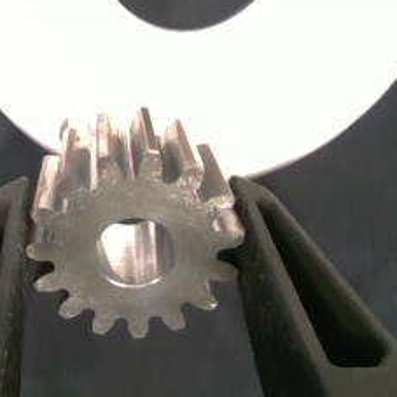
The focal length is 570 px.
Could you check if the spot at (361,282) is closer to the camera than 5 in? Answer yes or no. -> no
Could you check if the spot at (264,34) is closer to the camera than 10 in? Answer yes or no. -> yes
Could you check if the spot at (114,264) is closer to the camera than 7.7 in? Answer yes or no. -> yes
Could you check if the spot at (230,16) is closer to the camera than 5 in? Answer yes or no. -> no
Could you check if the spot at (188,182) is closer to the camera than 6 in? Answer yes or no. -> yes
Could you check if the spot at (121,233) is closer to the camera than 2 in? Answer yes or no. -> no
